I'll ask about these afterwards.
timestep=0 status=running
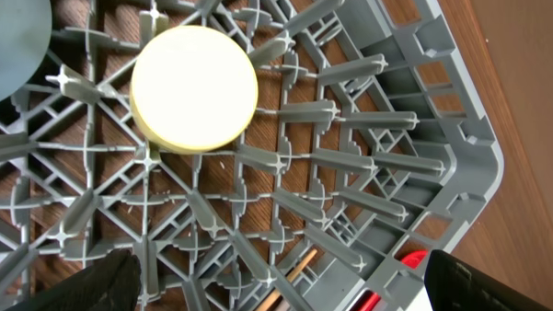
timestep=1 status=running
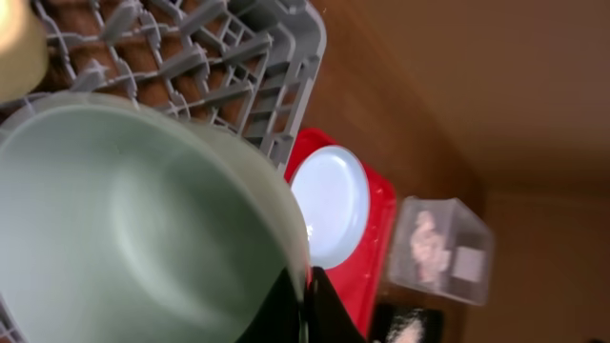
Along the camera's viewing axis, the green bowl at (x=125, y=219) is 5.3 in out.
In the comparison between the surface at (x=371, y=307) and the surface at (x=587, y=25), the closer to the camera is the surface at (x=587, y=25).
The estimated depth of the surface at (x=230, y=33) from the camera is 13.6 in.
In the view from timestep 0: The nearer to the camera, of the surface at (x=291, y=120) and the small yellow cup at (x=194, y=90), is the small yellow cup at (x=194, y=90).
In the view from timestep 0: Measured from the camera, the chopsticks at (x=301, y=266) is 11.3 in away.
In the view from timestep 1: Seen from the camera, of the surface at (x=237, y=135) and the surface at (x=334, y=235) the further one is the surface at (x=334, y=235).
